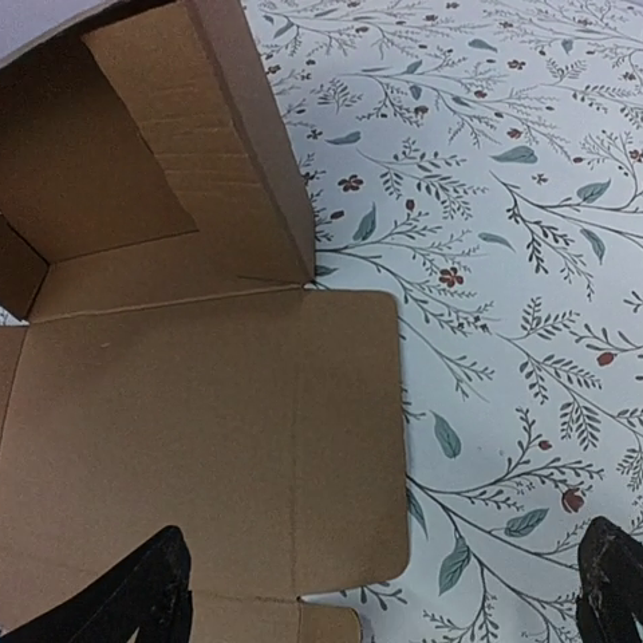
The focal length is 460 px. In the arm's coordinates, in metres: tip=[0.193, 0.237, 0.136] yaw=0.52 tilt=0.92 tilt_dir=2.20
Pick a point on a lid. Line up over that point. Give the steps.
Lid: pixel (189, 441)
Where the gripper would land: (423, 543)
Error right in the picture ≈ -0.132 m
Error up in the picture ≈ 0.056 m
Picture right, in the arm's axes = (cos(yaw), sin(yaw)) = (cos(0.52), sin(0.52)) = (0.868, 0.497)
Picture up, in the arm's axes = (-sin(yaw), cos(yaw)) = (-0.497, 0.868)
Move = error right · picture right + error up · picture up = -0.132 · (0.868, 0.497) + 0.056 · (-0.497, 0.868) = (-0.142, -0.017) m
Goal = tip + move = (0.193, 0.237) + (-0.142, -0.017) = (0.051, 0.220) m
Distance to move = √((-0.142)² + (-0.017)²) = 0.143 m
Lined up already (within 0.02 m)? 0.143 ≥ 0.02, so no
